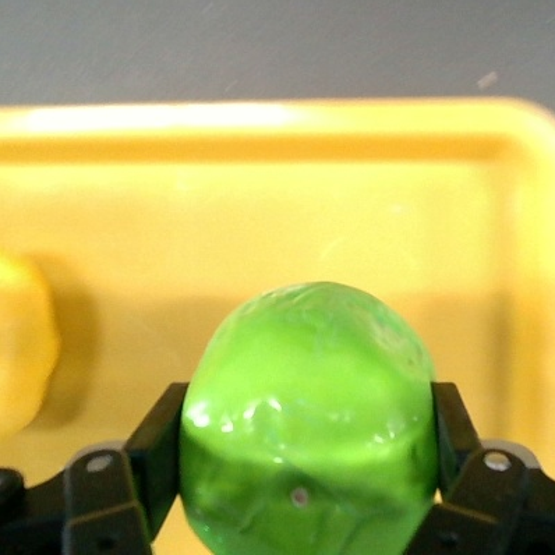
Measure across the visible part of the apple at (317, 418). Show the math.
Real size ≈ 6.2 cm
Opposite edges: (181, 418), (435, 418)
Size in pixels = 435 - 181 = 254 px
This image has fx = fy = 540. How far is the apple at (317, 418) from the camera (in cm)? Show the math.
Depth = focal length × real size / size in pixels = 540 × 6.2 / 254 = 13.2 cm
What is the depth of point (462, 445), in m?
0.12
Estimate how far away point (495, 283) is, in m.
0.25
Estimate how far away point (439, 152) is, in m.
0.24
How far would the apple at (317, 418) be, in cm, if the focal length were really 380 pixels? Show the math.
Depth = focal length × real size / size in pixels = 380 × 6.2 / 254 = 9.3 cm
